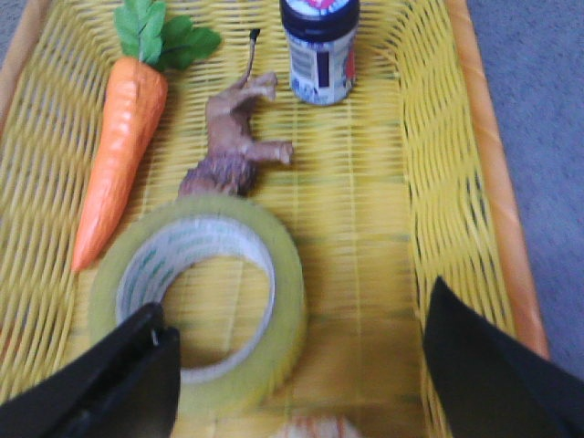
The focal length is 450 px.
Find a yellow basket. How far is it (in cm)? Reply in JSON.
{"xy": [392, 200], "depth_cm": 29.5}
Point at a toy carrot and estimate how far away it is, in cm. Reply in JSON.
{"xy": [155, 45], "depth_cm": 30.6}
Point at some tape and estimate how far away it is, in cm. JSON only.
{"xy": [195, 228], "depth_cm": 25.2}
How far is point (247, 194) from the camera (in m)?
0.302
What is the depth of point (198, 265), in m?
0.285
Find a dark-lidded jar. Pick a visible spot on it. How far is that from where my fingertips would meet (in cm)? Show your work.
Where the fingertips would meet: at (298, 330), depth ≈ 11.7 cm
Dark-lidded jar: at (319, 26), depth ≈ 26.2 cm
Ahead = object depth − fingertip depth = 26.2 − 11.7 = 14.5 cm
Right of the fingertips ≈ 1.4 cm
Down from the fingertips ≈ -13.8 cm
Total distance = √(ahead² + right² + down²) = √(14.5² + 1.4² + (-13.8)²) = 20.1 cm
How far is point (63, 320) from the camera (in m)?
0.267
